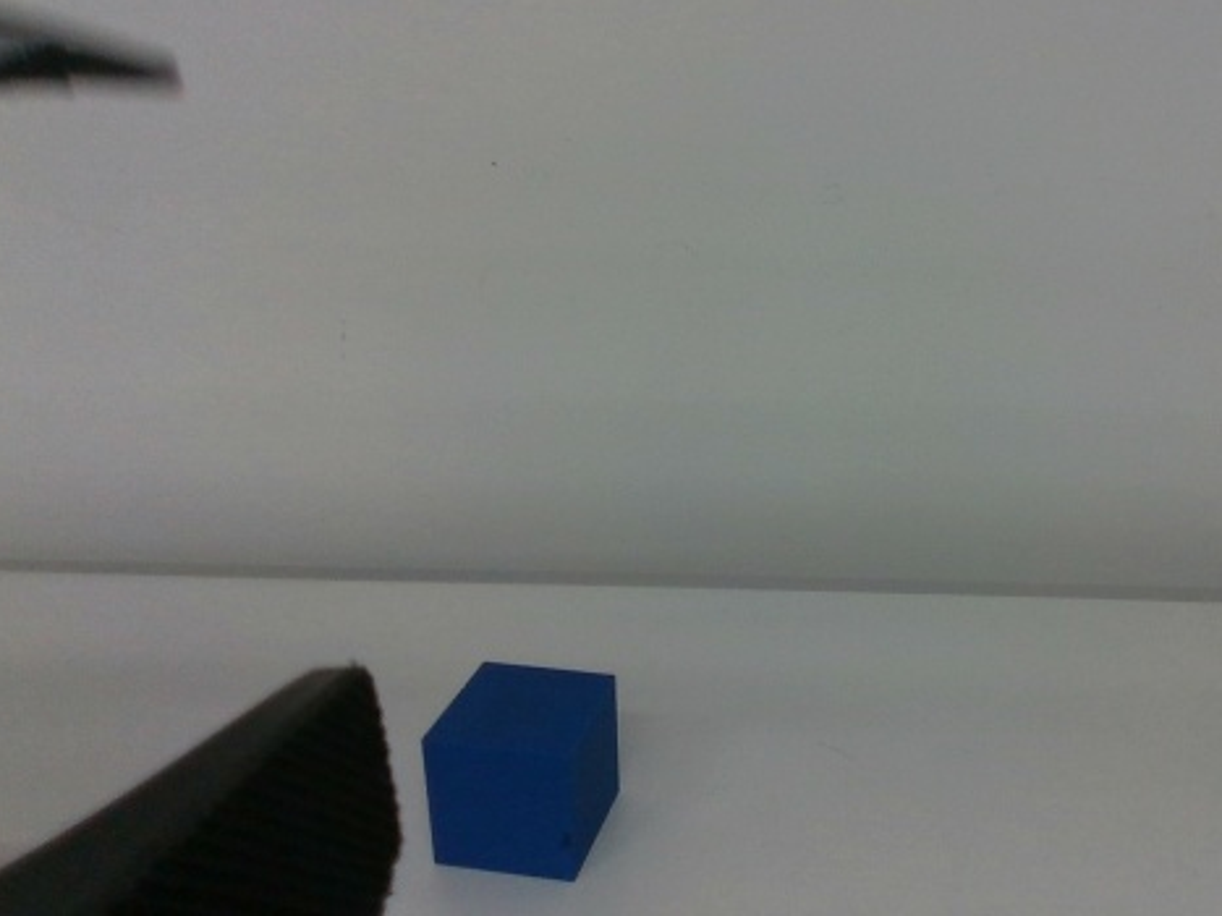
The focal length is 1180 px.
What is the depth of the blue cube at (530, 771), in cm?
43.2
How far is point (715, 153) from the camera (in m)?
0.572
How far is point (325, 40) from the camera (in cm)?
55.6
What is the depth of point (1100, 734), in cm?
50.0
